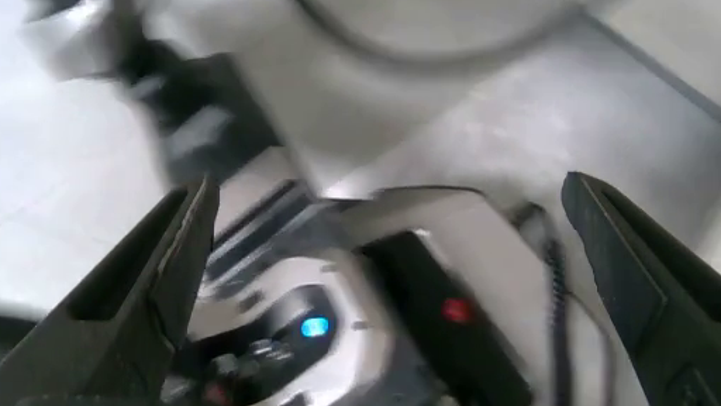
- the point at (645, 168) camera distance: 77.0 centimeters.
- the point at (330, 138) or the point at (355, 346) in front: The point at (355, 346).
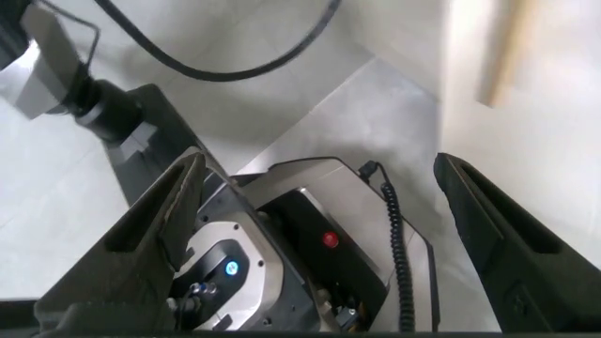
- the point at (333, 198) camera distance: 83.0 centimeters.
